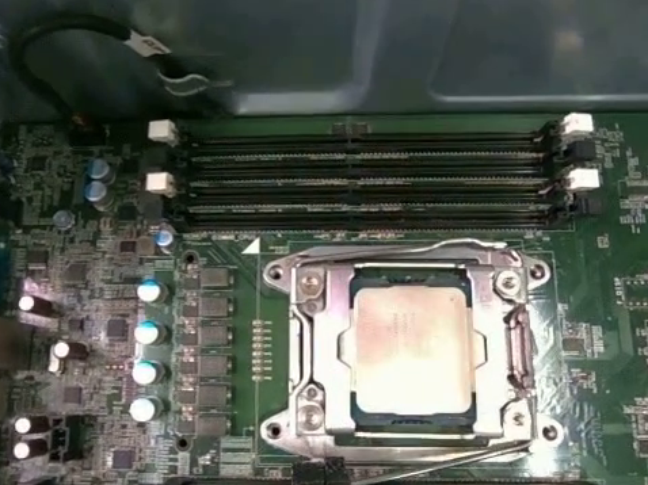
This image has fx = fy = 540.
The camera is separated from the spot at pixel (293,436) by 0.178 meters.
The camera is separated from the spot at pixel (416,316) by 0.186 meters.
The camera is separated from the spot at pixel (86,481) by 0.176 meters.
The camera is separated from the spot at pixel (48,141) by 0.209 meters.
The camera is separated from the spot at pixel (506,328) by 0.187 meters.
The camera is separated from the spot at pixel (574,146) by 0.192 meters.
